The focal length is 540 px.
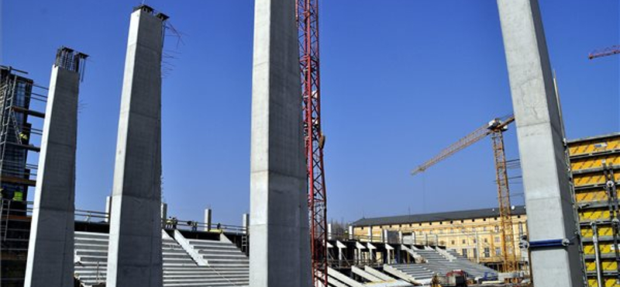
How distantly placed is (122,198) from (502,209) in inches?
2002

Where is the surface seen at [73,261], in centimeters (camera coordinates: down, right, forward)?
(360, -722, 1638)

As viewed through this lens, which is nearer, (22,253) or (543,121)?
(543,121)

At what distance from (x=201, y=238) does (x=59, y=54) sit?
15.7 meters

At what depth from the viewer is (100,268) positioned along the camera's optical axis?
21.5m

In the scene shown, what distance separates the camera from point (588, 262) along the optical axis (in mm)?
8297

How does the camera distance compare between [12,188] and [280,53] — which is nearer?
[280,53]

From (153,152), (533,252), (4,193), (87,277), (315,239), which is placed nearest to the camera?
(533,252)

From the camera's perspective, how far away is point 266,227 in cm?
990

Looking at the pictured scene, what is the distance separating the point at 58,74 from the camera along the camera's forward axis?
1686 cm

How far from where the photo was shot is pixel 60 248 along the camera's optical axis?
15945mm

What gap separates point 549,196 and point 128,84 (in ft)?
33.9

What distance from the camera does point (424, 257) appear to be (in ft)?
174

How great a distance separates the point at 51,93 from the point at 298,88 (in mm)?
9467

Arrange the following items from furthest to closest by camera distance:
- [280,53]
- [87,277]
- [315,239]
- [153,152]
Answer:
[315,239] > [87,277] > [153,152] > [280,53]

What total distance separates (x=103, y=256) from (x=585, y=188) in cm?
1982

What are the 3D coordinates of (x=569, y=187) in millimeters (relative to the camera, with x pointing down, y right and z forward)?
(693, 4105, 8508)

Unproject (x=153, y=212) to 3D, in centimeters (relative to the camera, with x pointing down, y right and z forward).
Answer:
(175, -398, 1368)

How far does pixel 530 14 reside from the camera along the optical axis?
28.3 feet

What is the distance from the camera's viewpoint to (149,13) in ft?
47.5

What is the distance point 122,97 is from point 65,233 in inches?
205

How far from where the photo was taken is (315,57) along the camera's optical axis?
3309 cm

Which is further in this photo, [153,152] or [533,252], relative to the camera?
[153,152]
